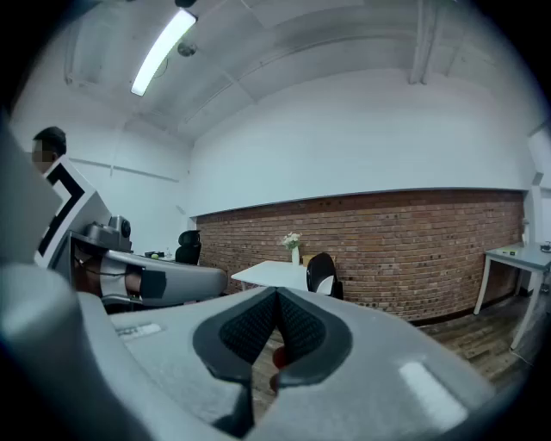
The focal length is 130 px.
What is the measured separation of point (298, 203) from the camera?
4.586 ft

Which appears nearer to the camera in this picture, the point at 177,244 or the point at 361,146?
the point at 361,146

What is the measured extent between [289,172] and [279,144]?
0.395m

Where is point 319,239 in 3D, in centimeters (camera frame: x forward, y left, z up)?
(128.3, -42.3, -17.9)

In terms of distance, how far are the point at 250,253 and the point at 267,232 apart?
39.1 centimetres

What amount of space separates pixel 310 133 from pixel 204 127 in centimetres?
202.1

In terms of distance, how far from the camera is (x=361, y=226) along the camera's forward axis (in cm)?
111.1

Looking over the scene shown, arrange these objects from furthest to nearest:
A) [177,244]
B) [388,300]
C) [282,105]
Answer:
[177,244], [282,105], [388,300]

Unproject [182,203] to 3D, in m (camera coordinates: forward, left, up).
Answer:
(2.138, 1.795, 0.334)

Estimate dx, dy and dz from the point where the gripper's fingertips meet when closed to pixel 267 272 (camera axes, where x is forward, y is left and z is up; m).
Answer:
(1.005, 0.088, -0.402)

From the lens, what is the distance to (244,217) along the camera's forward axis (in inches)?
67.46

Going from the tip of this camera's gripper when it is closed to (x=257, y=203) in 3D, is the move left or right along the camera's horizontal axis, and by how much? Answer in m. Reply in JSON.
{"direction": "left", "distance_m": 0.223}

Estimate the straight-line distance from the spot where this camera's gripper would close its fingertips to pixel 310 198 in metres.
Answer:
1.197

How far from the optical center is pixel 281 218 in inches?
58.09

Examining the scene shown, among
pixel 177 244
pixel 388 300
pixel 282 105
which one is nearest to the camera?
pixel 388 300

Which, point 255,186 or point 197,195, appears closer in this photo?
point 255,186

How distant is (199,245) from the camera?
4.153 ft

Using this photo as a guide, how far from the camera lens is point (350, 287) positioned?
1118 mm

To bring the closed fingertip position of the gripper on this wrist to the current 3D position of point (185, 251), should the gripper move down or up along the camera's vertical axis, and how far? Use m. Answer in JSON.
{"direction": "down", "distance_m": 0.235}

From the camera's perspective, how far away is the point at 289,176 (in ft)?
4.271

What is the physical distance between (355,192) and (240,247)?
150.7cm

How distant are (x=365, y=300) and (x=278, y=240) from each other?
112.3 centimetres

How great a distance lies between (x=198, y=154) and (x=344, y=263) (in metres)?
2.948

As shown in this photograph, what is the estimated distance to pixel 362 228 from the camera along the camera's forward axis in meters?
1.107

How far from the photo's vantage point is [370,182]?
96.3cm

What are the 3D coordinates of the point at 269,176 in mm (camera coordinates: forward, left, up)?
(1410, 101, 505)

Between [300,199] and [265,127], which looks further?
[265,127]
